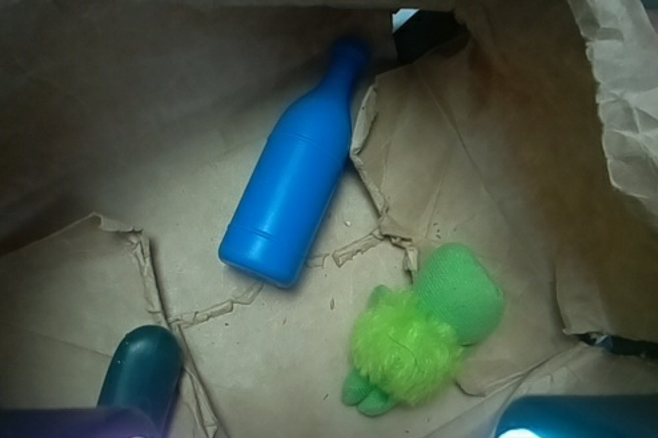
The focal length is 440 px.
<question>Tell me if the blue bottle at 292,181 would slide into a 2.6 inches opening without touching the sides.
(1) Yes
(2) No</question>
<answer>1</answer>
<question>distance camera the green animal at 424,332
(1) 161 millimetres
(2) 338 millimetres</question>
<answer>1</answer>
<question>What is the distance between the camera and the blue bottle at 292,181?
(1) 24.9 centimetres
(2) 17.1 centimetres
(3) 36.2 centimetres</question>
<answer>2</answer>
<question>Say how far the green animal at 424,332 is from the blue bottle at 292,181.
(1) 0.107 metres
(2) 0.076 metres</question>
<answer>2</answer>
